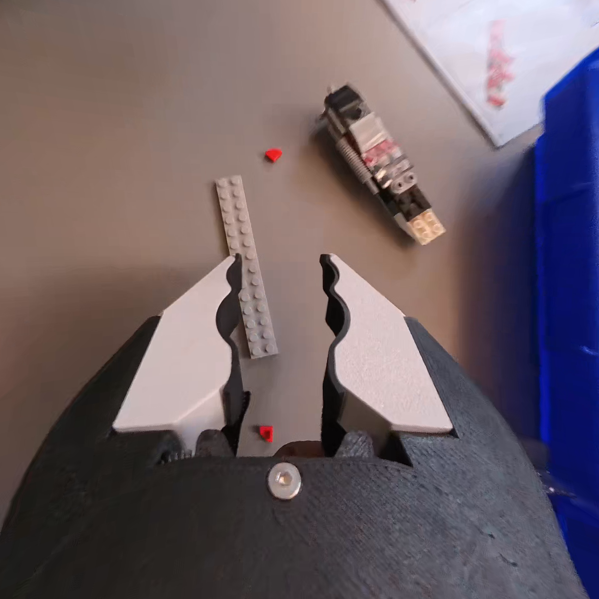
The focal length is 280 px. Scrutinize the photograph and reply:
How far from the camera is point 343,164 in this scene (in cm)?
18.0

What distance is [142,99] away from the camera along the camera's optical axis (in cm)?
17.3

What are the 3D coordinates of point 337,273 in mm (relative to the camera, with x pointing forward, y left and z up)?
(119, -15, 11)

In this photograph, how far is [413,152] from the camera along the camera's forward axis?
18.3 centimetres

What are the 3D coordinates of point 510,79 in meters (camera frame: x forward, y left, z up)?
(0.189, -0.139, 0.146)

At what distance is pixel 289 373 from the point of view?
0.170 metres

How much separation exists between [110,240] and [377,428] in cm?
17.9

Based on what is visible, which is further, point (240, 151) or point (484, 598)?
point (240, 151)

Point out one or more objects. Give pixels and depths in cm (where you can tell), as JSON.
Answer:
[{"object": "long grey plate", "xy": [245, 266]}, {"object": "half-built model", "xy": [382, 163], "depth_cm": 15.7}]

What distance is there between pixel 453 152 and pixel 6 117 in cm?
28.8

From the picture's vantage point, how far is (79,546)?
43 mm

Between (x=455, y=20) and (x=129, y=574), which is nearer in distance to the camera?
(x=129, y=574)

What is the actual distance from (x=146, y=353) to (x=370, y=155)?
154mm

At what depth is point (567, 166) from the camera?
146 millimetres

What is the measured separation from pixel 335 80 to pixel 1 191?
0.224m

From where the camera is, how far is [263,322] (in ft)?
0.547

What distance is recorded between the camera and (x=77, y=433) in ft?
0.195

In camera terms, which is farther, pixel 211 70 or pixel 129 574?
pixel 211 70
